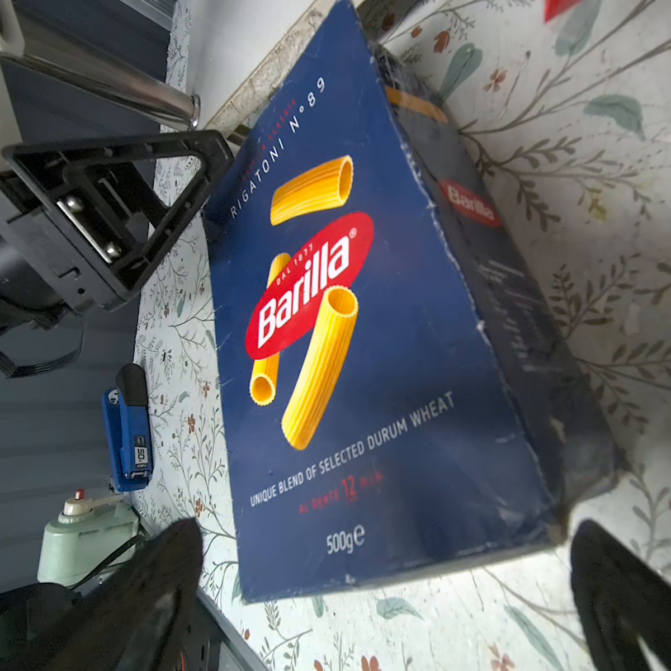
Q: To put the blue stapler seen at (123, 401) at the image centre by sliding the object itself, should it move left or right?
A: Right.
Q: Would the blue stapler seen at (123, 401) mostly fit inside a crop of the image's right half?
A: No.
